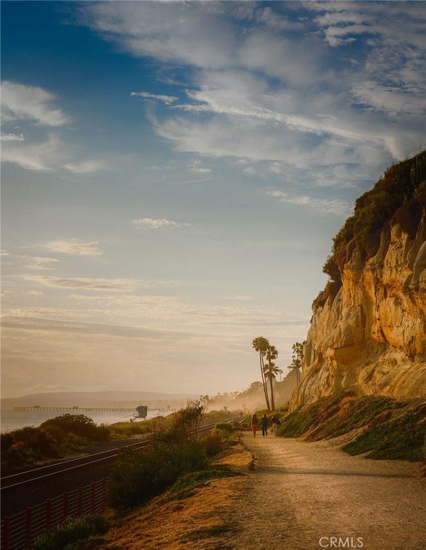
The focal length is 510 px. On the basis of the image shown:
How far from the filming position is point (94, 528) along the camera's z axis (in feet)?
53.1

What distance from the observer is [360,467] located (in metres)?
19.3

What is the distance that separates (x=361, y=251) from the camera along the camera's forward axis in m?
39.5

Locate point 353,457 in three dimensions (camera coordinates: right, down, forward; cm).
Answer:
(613, 795, 2242)

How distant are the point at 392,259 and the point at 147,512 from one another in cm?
2220

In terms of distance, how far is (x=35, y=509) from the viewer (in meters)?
21.6

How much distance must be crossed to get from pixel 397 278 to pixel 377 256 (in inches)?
202

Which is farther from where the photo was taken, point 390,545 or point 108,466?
point 108,466

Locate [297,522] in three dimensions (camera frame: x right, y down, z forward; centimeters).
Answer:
(179, 522, 1086)

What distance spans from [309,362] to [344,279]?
13.9 m

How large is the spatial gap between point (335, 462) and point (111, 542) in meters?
10.7

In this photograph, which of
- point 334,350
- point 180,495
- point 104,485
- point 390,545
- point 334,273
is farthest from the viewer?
point 334,273

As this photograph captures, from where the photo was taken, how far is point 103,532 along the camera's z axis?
1642 centimetres

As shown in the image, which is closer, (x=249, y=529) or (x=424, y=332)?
(x=249, y=529)

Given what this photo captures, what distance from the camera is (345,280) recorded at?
41375 millimetres

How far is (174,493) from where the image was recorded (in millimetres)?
17453

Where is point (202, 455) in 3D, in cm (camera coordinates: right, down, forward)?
(-46, 809, 2308)

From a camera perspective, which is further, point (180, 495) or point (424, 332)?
point (424, 332)

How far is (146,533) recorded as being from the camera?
12844 mm

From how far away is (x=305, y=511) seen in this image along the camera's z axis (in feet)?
39.2

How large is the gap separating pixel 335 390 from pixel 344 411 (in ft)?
25.3

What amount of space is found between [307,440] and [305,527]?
22.7 meters

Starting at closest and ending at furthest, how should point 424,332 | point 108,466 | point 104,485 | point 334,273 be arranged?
point 104,485 < point 424,332 < point 108,466 < point 334,273
